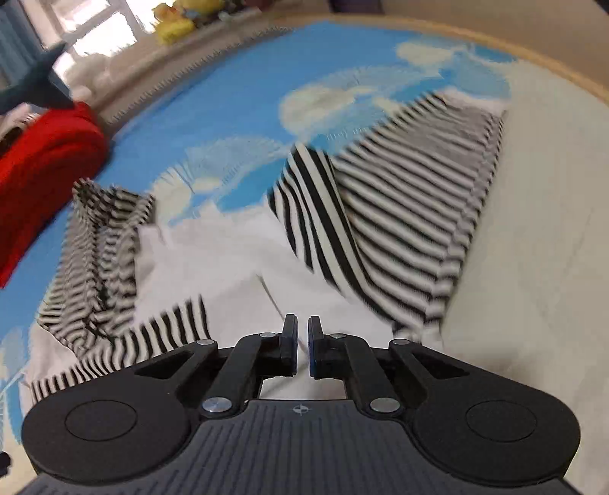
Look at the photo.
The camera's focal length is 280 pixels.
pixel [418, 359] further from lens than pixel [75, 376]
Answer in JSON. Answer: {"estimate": false}
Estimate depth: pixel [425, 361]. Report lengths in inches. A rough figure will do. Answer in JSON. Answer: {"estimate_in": 3}
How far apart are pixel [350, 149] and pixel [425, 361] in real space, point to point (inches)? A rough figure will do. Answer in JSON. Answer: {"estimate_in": 13}
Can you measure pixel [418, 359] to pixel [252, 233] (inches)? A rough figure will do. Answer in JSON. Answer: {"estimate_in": 10}
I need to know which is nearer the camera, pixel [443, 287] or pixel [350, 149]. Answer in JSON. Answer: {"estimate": "pixel [443, 287]"}
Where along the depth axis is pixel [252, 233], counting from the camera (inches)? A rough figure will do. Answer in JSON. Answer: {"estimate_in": 12}
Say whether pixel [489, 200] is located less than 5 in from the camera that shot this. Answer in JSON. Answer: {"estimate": false}
